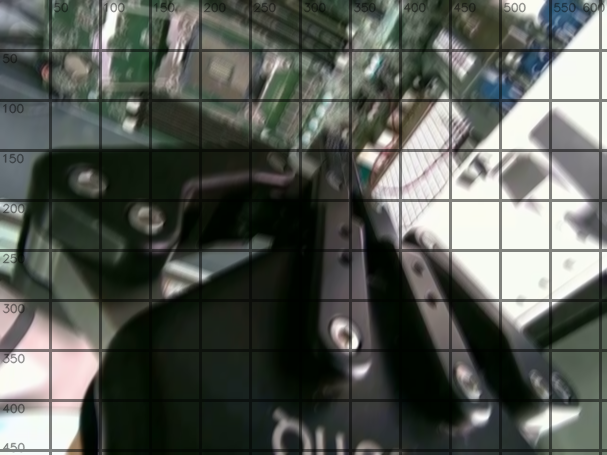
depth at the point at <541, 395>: 0.086 meters
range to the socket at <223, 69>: 0.319 meters
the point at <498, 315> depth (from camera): 0.106 meters
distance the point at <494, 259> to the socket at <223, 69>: 0.385 meters
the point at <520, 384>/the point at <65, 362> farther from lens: the point at <65, 362>
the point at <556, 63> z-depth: 0.165 meters
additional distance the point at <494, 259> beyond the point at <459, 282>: 0.356 meters
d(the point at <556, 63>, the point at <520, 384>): 0.147 meters
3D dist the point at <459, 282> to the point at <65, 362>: 0.431 meters
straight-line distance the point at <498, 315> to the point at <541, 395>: 0.024 meters
